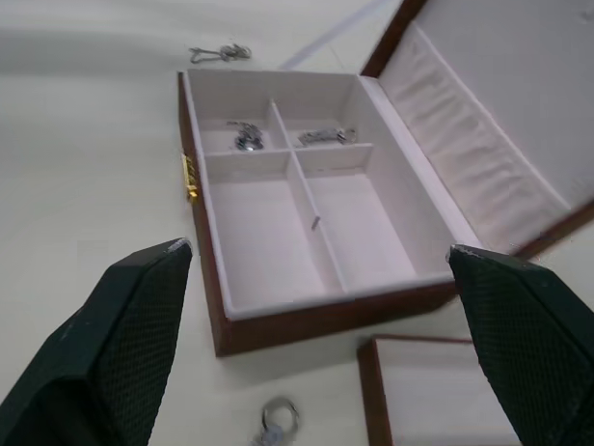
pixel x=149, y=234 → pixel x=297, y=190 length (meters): 0.12
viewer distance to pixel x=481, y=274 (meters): 0.09
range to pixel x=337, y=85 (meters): 0.36
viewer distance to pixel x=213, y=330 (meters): 0.22
